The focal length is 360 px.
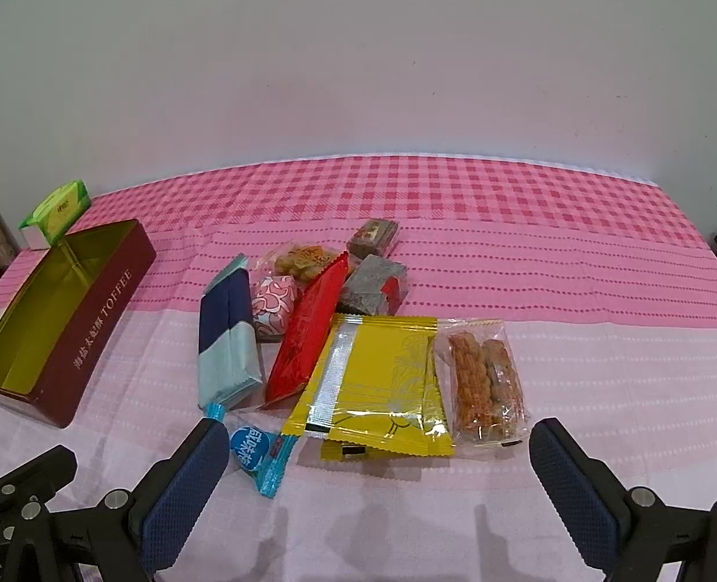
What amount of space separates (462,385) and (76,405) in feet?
1.030

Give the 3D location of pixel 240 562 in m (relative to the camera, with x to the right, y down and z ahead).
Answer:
(-0.069, 0.150, 0.151)

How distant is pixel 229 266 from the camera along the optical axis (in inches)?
11.07

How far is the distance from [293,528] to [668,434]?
256mm

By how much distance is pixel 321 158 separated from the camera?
491mm

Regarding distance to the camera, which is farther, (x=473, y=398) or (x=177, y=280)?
(x=177, y=280)

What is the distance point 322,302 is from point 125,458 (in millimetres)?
187

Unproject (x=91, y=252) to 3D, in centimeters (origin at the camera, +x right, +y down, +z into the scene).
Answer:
(-35.4, -5.7, 37.9)

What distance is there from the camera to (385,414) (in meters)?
0.172

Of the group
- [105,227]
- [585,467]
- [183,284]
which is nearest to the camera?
[585,467]

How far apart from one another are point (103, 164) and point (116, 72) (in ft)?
0.610

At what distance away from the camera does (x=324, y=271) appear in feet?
0.877

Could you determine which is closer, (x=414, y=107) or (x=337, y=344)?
(x=337, y=344)

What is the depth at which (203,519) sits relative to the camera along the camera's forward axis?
170 mm

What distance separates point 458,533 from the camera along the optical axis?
0.155 m

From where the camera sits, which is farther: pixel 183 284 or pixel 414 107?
pixel 414 107

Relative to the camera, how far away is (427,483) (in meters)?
0.179

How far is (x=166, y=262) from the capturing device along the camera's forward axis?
35.9 centimetres

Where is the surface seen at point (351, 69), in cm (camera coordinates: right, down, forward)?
(-1.3, -28.8, 40.4)

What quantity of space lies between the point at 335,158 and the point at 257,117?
131 millimetres

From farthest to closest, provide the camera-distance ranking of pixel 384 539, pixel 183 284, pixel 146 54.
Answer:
pixel 146 54 → pixel 183 284 → pixel 384 539

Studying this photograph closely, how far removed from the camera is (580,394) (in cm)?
20.3

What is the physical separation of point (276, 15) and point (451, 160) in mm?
310
